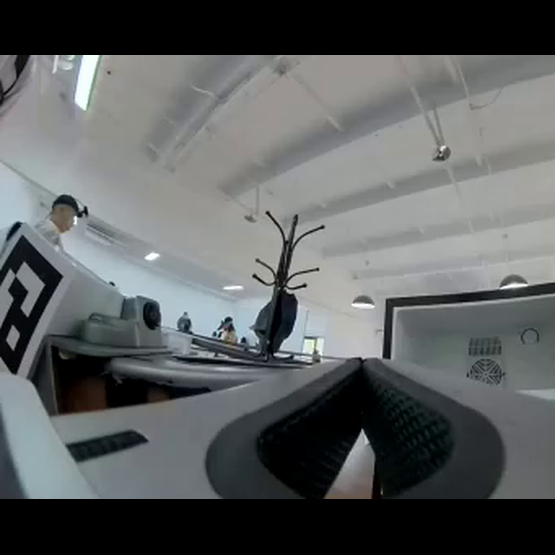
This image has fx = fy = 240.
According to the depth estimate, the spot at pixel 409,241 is 4.11 m from the camera.
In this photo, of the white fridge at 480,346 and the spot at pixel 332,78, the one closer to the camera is the white fridge at 480,346.
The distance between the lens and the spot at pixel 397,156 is 2.60 m.
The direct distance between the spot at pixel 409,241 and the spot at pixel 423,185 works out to 1.45 m.
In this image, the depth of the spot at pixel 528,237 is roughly 2.91 m.
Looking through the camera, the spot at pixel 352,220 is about 4.09 m away.
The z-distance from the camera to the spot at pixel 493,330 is 0.54 m.
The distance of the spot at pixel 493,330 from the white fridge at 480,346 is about 0.06 m.
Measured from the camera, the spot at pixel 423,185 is 2.88 m away.
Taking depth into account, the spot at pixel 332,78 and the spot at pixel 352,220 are 2.46 m apart.
